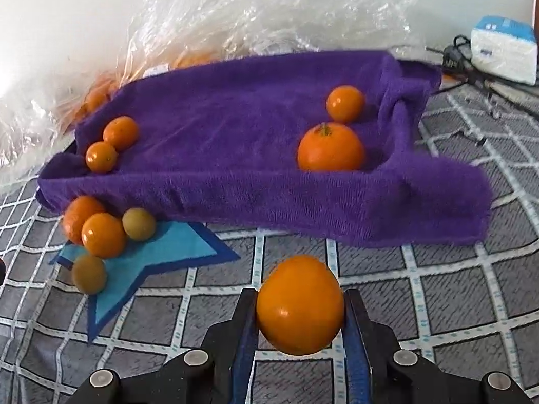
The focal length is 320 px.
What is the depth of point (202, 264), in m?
0.186
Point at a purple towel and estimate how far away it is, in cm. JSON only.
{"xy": [221, 128], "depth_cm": 27.9}
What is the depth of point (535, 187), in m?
0.177
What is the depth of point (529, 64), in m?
0.269
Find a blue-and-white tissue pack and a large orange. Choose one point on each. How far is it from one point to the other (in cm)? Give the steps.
Blue-and-white tissue pack: pixel (503, 45), depth ≈ 27.6 cm
Large orange: pixel (301, 307), depth ≈ 9.8 cm
Offset in the image plane ≈ 33.5 cm
Depth offset = 27.6 − 9.8 = 17.8 cm
Distance = √(offset in the image plane² + depth offset²) = √(33.5² + 17.8²) = 37.9 cm
